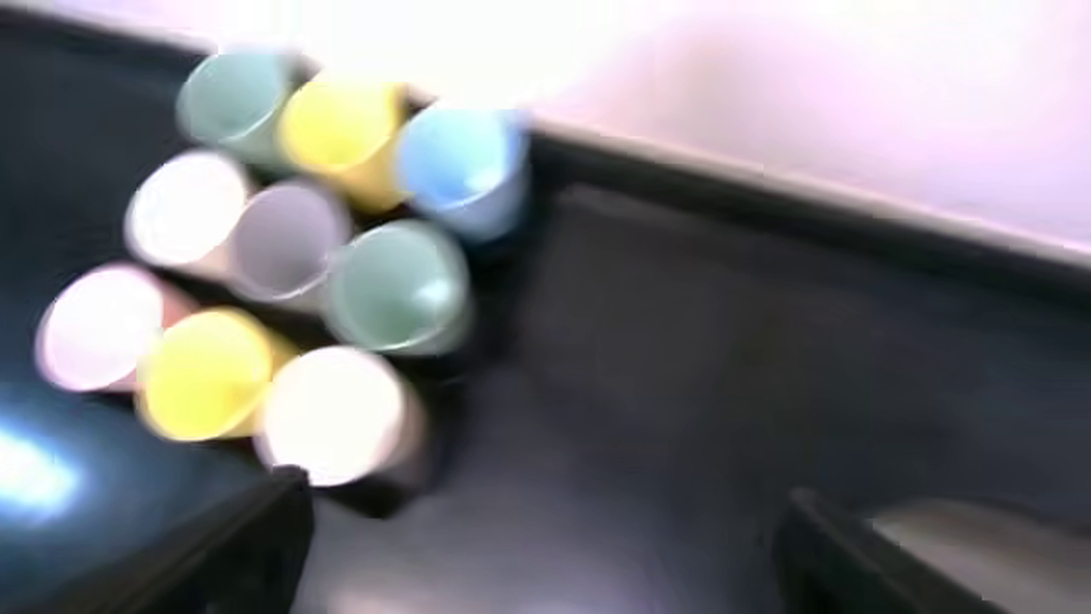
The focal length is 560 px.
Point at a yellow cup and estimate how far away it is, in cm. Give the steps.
Pixel: (217, 359)
Opposite edges: (177, 438), (245, 312)
Size in pixels = √((245 - 177)² + (438 - 312)²) = 143 px
Actual size ≈ 8.0 cm
Distance from the camera = focal length × actual size / size in pixels = 560 × 8.0 / 143 = 31.3 cm
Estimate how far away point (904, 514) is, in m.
0.334
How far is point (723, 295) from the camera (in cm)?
37.9
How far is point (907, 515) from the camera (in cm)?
33.3
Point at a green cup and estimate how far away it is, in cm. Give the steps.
Pixel: (396, 292)
Opposite edges: (324, 288), (467, 288)
Size in pixels = 467 - 324 = 143 px
Actual size ≈ 8.2 cm
Distance from the camera = focal length × actual size / size in pixels = 560 × 8.2 / 143 = 32.1 cm
